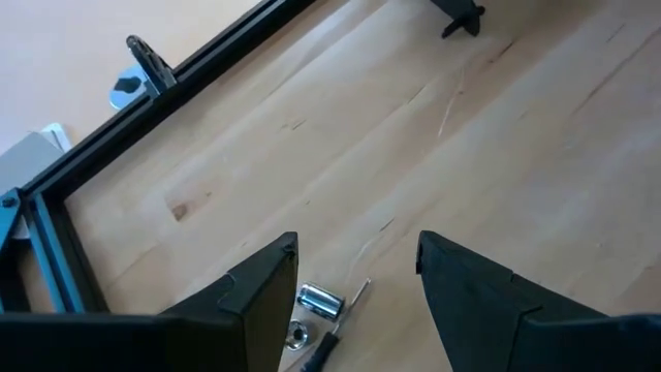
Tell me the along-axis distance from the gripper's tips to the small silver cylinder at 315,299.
7.5 cm
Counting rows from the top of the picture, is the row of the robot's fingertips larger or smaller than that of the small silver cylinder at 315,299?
smaller
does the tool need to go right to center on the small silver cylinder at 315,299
no
